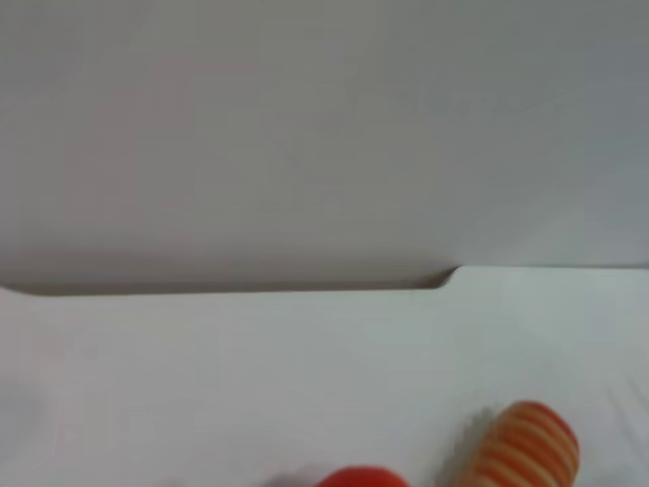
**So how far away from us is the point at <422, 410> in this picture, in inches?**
15.3 inches or so.

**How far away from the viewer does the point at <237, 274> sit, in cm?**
It's about 41.2 centimeters away.

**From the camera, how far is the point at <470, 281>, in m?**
0.510 meters or so.

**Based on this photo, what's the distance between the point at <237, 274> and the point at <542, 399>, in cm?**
The distance is about 24.4 centimeters.

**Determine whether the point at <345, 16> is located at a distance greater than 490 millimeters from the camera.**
No

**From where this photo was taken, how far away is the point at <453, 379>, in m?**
About 0.423 meters from the camera.

